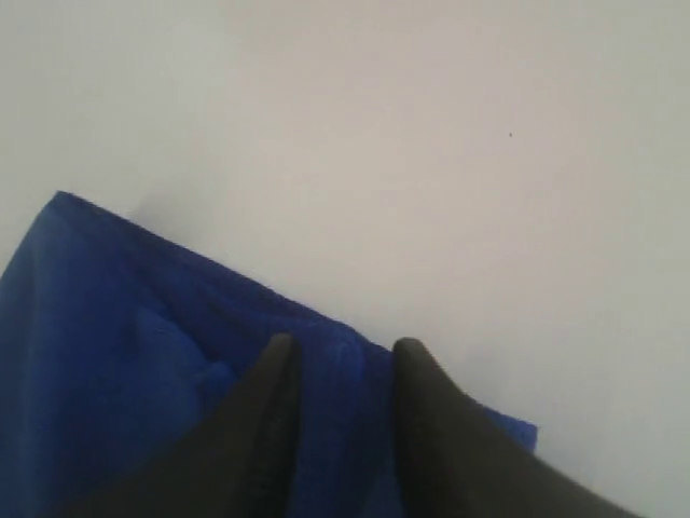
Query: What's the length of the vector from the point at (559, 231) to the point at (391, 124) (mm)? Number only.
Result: 72
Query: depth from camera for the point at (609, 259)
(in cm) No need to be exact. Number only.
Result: 16
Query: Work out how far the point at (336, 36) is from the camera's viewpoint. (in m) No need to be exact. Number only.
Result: 0.23
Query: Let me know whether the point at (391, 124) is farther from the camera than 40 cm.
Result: No
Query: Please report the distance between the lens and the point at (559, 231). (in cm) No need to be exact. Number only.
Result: 17
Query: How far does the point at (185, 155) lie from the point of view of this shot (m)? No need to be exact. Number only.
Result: 0.22
